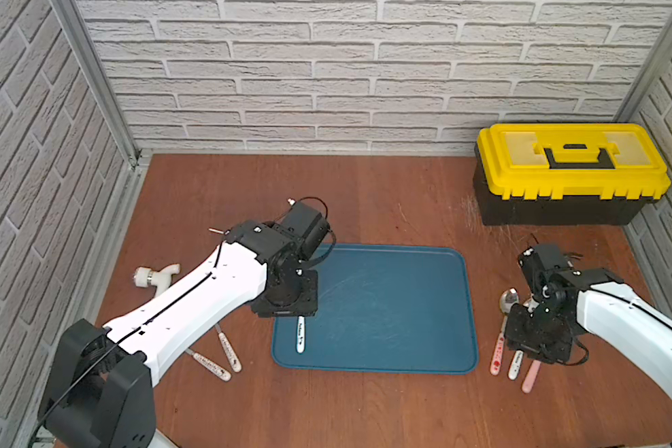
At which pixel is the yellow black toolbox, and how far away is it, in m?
(528, 173), 0.972 m
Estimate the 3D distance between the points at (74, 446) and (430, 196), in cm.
87.5
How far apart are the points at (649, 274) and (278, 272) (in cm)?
89.3
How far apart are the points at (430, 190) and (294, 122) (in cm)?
36.7
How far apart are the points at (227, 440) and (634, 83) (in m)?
1.103
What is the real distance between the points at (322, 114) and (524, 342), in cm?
67.7
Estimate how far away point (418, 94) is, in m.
1.129
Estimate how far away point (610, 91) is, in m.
1.121
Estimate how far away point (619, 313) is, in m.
0.568
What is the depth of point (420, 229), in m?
1.088
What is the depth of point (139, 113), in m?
1.170
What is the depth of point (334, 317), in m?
0.941
